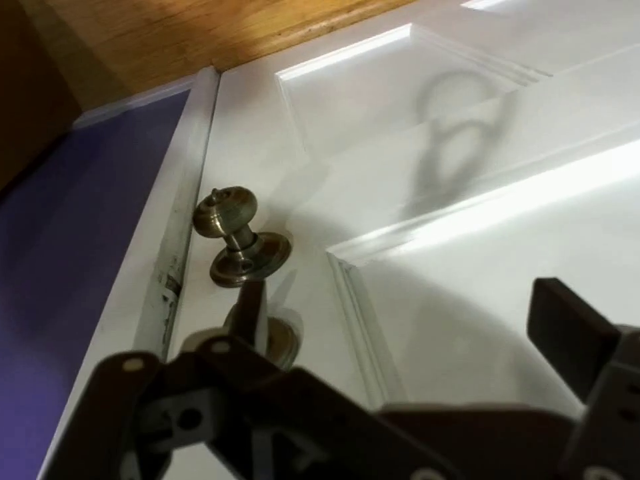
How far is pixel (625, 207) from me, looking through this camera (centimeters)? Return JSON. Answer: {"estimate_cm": 34.1}
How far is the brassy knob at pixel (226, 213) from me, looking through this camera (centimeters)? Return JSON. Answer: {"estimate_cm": 35.6}
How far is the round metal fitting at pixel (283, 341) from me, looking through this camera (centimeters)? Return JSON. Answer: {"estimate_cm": 29.2}
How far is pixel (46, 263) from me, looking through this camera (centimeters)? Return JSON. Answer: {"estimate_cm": 51.6}
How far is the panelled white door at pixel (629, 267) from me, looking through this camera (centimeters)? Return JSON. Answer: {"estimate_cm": 29.6}
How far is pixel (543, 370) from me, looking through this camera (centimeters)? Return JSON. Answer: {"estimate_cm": 25.2}
